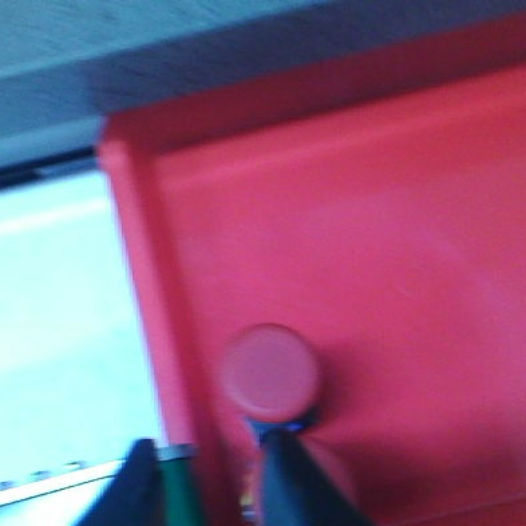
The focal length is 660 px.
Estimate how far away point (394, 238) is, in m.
0.34
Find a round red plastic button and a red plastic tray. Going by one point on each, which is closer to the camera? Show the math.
Round red plastic button: at (272, 370), depth ≈ 24.1 cm
Red plastic tray: at (427, 226), depth ≈ 33.5 cm
Comparison: 24.1 < 33.5
Answer: round red plastic button
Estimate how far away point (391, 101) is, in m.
0.36
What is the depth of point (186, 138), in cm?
34.9
